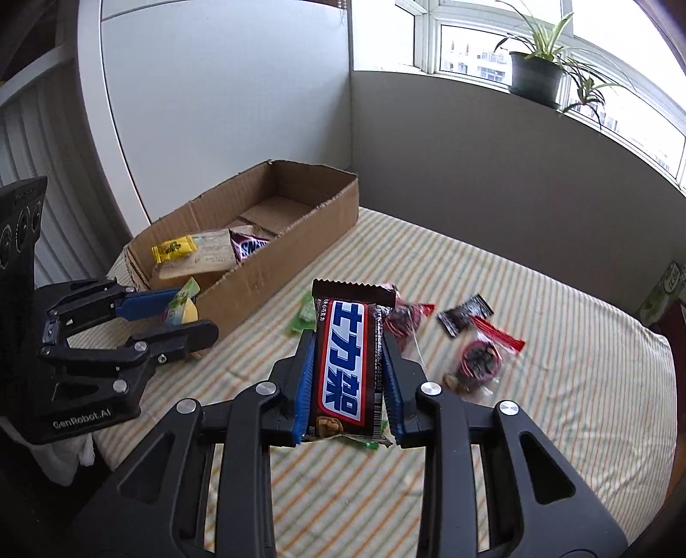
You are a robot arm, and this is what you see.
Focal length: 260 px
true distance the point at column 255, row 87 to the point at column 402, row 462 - 22.8 in
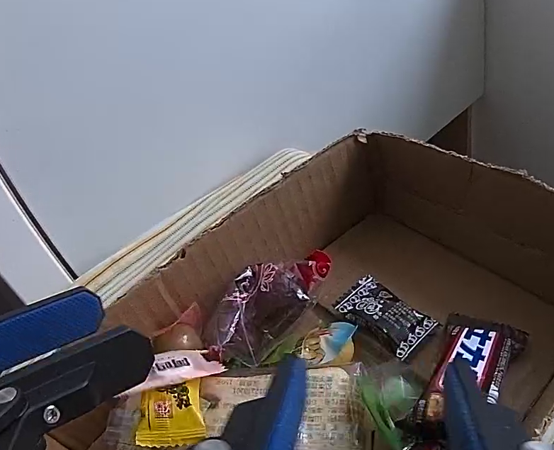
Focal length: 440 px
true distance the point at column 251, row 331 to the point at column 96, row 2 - 8.7 in
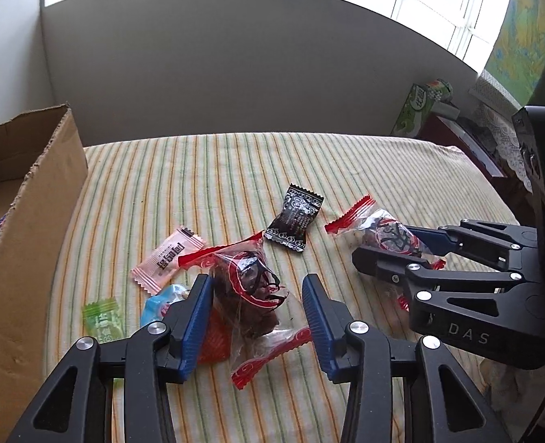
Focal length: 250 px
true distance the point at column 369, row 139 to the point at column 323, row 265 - 7.6 in
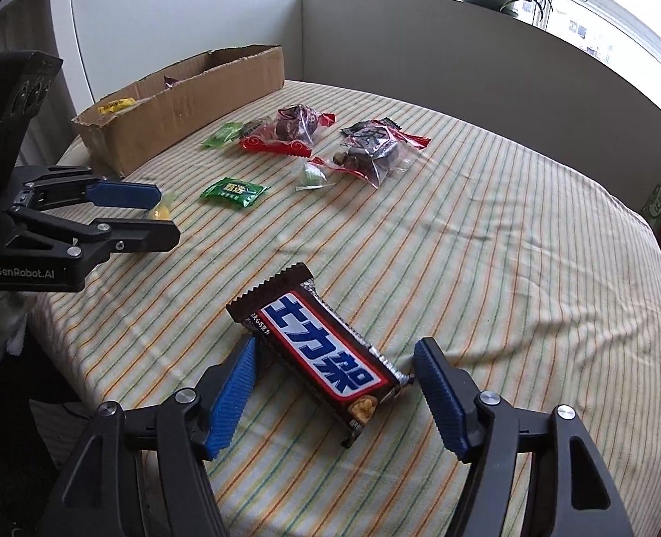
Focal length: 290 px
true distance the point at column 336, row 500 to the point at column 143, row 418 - 2.9 in
